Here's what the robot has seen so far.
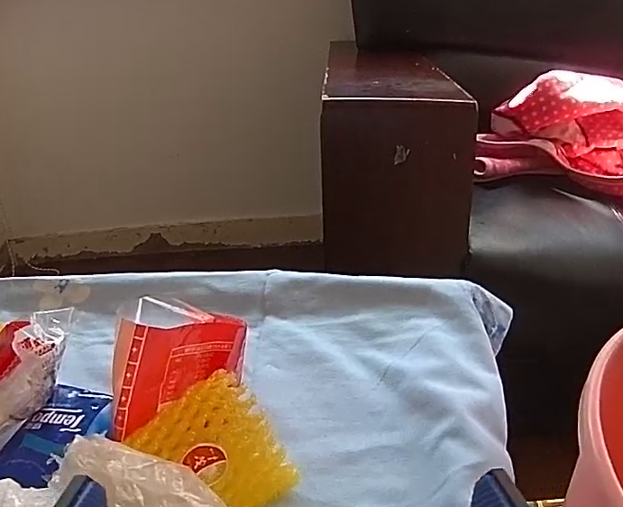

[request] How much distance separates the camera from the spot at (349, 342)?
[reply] 31.9 cm.
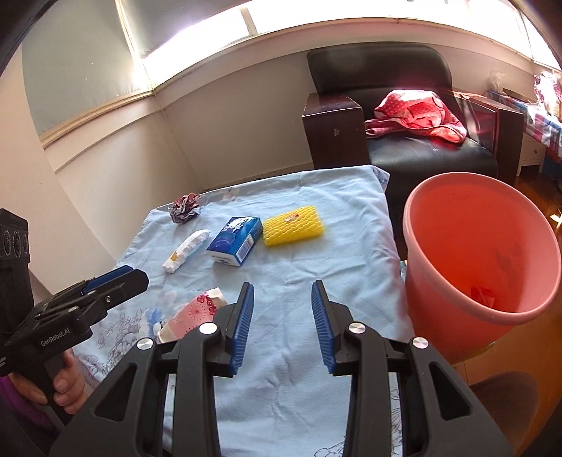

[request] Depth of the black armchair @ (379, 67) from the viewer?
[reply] 74.9 cm.
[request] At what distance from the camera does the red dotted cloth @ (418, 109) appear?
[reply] 64.9 cm.
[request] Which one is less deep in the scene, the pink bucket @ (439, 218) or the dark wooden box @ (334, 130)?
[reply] The pink bucket.
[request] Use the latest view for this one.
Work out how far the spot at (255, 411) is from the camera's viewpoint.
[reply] 13.0 cm.
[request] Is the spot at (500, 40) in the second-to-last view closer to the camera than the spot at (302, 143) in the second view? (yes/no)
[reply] Yes.
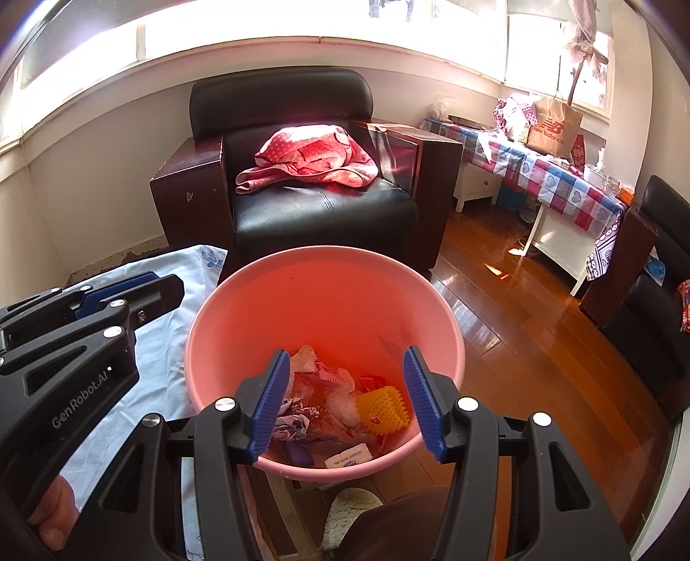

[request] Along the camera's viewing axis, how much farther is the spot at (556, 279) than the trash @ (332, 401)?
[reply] 71.8 cm.
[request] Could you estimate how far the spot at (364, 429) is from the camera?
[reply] 29.4 cm.
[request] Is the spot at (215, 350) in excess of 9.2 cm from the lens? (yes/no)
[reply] Yes.
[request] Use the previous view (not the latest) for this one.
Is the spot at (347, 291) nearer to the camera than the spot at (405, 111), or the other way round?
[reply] The spot at (347, 291).
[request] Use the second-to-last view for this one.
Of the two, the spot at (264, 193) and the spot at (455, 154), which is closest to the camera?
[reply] The spot at (264, 193).
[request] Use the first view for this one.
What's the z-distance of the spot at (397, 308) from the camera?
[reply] 34.2 cm.
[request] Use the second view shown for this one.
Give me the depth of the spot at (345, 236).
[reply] 25.6 cm.
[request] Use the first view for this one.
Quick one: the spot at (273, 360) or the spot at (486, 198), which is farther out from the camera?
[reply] The spot at (486, 198).
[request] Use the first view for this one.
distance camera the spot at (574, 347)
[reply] 69.0 cm.
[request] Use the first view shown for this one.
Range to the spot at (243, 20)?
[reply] 118.7 cm.
